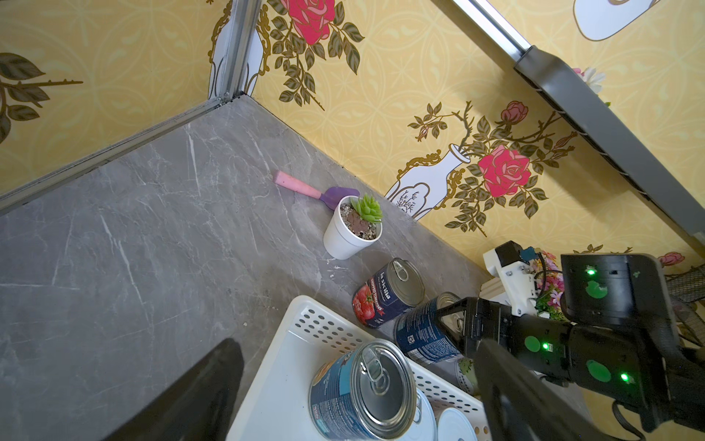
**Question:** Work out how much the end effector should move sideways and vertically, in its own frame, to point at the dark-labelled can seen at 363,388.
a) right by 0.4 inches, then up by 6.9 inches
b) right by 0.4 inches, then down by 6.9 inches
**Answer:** b

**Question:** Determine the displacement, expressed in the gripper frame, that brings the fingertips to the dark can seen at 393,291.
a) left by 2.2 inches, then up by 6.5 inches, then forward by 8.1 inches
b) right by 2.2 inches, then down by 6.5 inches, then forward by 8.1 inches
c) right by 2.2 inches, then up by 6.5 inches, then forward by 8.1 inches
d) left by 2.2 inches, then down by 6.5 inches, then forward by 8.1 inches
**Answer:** b

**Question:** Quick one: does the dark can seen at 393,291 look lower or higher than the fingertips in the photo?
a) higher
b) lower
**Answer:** a

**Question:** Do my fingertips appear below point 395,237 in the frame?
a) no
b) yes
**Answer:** b

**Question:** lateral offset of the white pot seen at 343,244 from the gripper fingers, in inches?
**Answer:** left by 0.7 inches

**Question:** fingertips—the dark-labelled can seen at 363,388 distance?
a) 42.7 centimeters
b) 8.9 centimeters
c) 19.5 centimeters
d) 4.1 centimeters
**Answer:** c

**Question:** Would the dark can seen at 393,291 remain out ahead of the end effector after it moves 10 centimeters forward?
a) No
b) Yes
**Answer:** b

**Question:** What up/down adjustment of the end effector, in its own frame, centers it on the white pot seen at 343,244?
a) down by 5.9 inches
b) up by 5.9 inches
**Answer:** a

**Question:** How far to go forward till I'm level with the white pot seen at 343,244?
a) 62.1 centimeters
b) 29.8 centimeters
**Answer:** b

